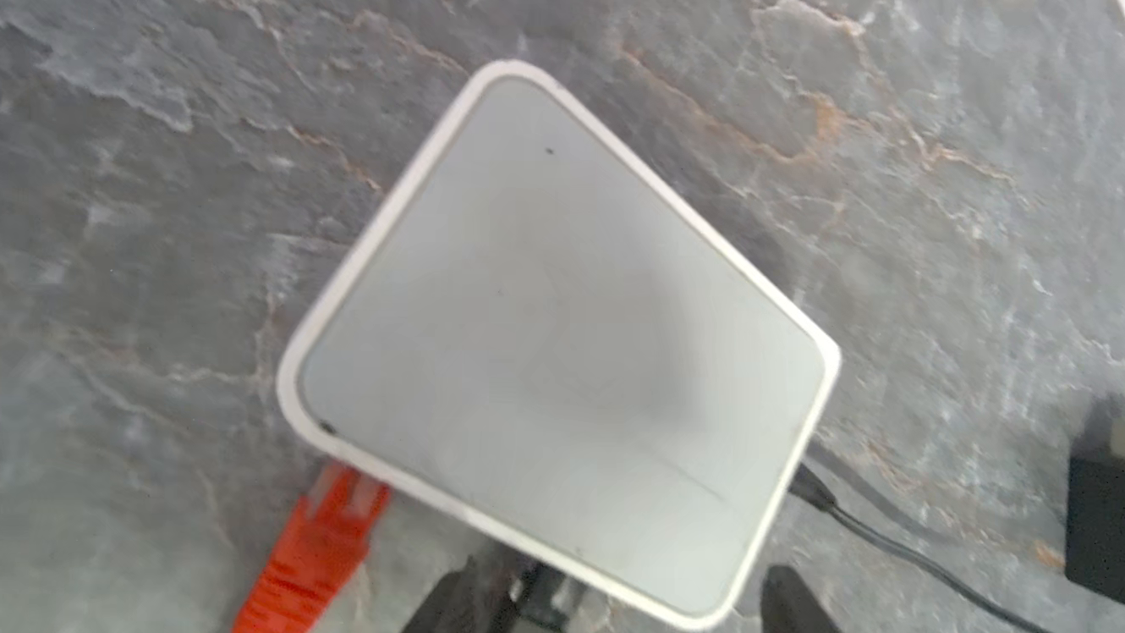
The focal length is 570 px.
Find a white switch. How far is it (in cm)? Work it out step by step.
Location: (557, 345)
Edge pixels: (483, 532), (659, 178)
Span in the image = √((659 - 483)² + (532 - 178)²) = 395 px
True span ≈ 7.2 cm
Depth = focal length · true span / span in the image = 570 · 7.2 / 395 = 10.4 cm
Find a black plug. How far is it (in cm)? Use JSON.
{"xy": [528, 630], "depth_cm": 11.8}
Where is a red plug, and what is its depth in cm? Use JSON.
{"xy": [325, 537], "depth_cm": 9.9}
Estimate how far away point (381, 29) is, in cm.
11.1
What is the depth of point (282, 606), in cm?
9.6
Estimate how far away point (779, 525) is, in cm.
16.4
